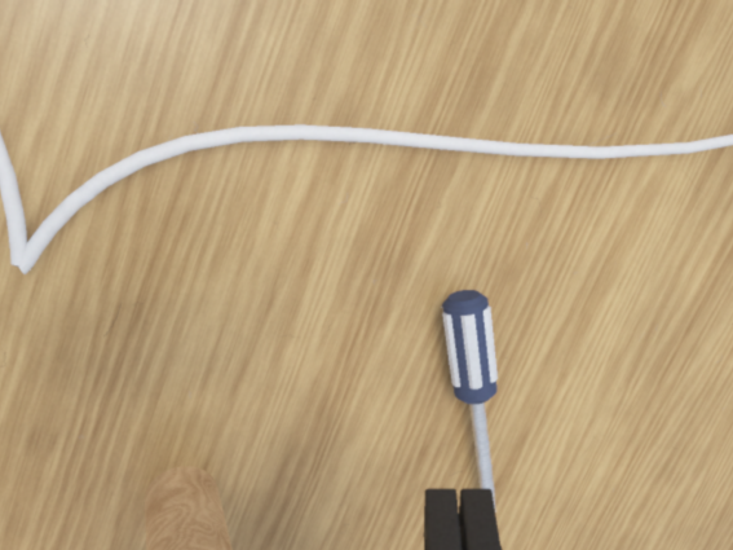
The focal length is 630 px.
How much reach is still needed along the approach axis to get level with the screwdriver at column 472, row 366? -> Approximately 5.1 inches.
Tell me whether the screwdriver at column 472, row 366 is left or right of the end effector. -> Right.
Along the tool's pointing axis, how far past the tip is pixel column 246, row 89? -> Approximately 5.4 inches.
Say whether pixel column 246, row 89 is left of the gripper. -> Yes.
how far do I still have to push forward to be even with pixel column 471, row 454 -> Approximately 5.6 inches.
